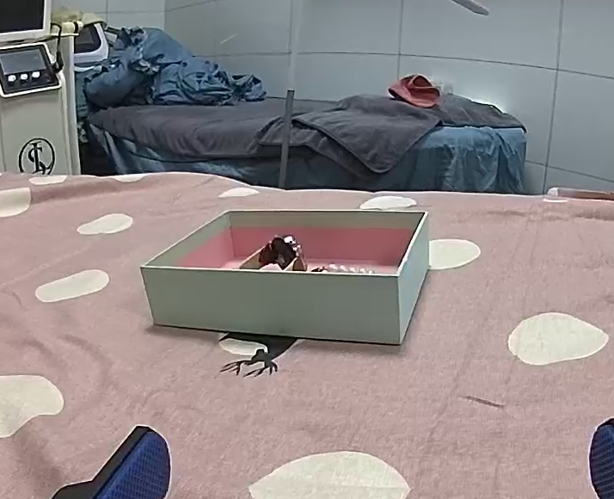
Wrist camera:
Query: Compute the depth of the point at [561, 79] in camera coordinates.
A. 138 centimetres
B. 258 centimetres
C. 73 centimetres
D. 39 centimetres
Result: A
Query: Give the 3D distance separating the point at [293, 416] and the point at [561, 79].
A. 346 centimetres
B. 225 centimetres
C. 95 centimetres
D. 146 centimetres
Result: D
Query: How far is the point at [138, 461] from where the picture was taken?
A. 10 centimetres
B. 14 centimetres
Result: A
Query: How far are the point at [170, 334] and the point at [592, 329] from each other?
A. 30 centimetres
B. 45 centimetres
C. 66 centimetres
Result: A
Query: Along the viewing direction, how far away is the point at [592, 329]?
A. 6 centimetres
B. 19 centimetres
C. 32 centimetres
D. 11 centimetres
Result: C
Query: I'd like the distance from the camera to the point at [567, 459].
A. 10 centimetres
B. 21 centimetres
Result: B
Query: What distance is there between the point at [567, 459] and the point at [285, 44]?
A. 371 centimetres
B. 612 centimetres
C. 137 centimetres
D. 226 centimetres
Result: D
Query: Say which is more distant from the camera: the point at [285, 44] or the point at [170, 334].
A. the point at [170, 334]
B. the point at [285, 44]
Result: B
